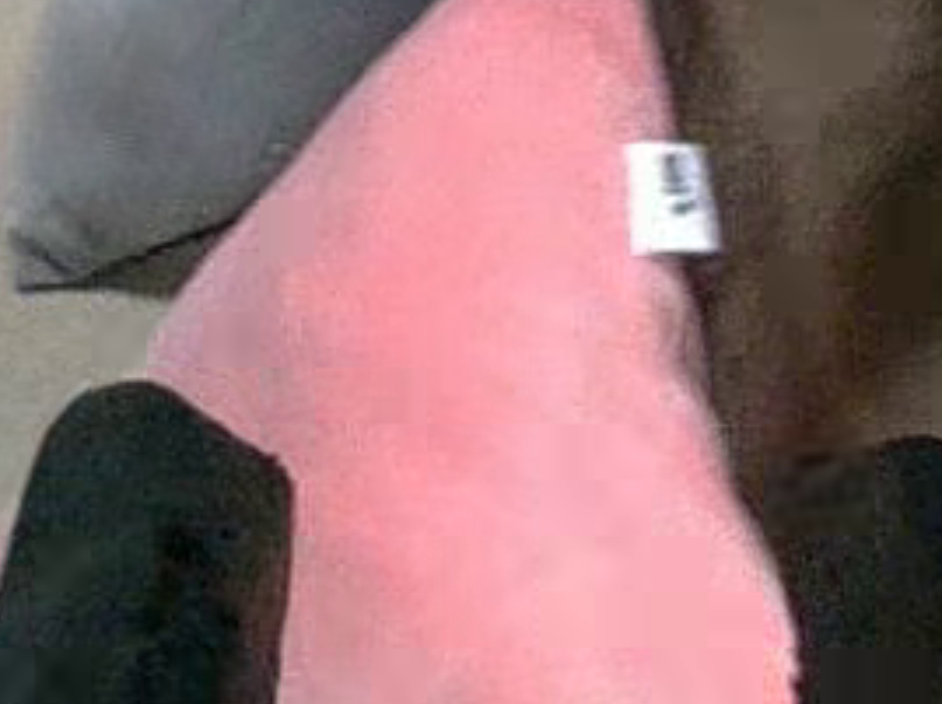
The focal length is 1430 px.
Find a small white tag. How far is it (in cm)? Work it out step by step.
Pixel: (670, 194)
Edges: (626, 202), (714, 197)
Size in the image = sqrt((714 - 626)^2 + (202 - 197)^2) = 88 px
Real size ≈ 1.8 cm
Distance from the camera = focal length * real size / size in the image = 1430 * 1.8 / 88 = 29.2 cm
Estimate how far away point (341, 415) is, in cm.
28.0
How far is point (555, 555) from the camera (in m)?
0.244
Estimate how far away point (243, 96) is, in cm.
52.3
